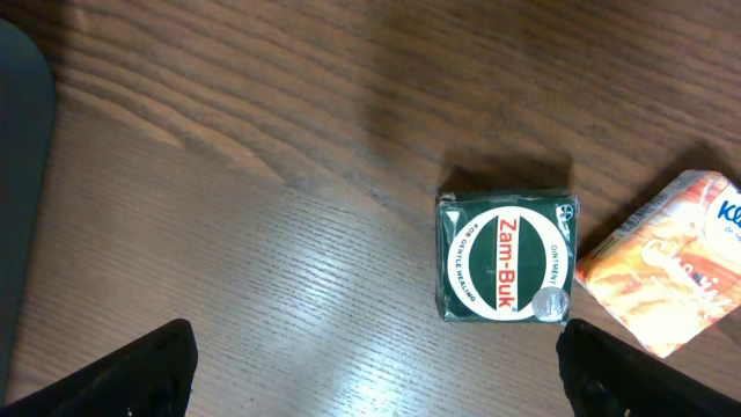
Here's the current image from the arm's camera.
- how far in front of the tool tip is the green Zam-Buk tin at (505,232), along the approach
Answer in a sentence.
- Ignoring sideways offset, the green Zam-Buk tin at (505,232) is ahead of the fingertips along the gripper's pointing direction by 3.1 in.
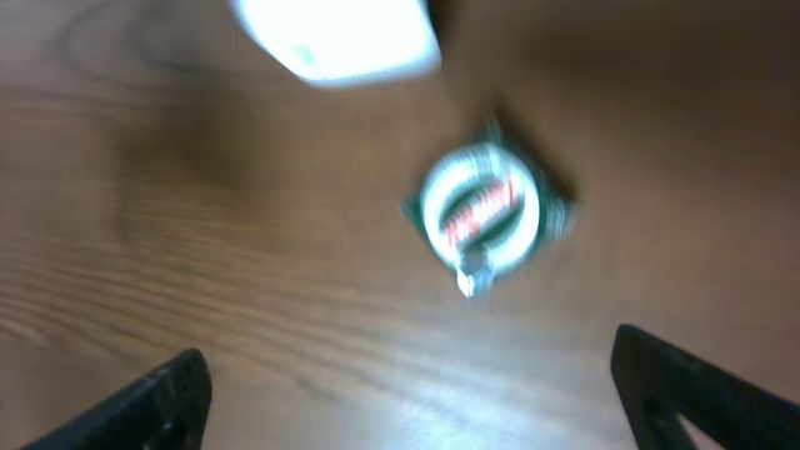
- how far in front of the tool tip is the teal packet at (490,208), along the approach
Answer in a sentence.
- Ignoring sideways offset, the teal packet at (490,208) is ahead of the fingertips along the gripper's pointing direction by 4.0 in.
